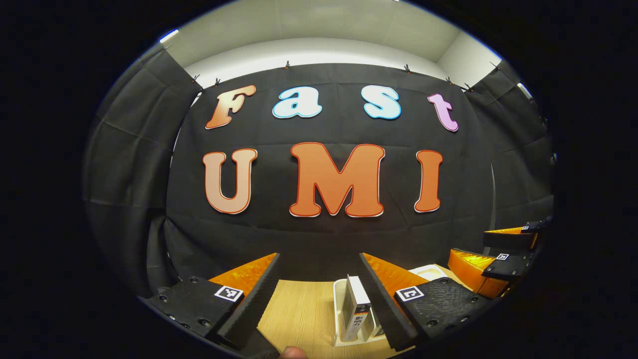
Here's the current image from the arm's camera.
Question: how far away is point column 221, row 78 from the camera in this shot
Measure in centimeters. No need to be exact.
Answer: 68

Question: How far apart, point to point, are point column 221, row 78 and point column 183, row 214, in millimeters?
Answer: 995

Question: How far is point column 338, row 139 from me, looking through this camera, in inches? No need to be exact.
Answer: 26

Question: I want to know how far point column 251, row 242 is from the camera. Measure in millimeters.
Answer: 648

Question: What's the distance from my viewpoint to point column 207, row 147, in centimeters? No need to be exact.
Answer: 65

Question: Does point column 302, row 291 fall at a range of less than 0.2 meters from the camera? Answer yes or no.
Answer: No.

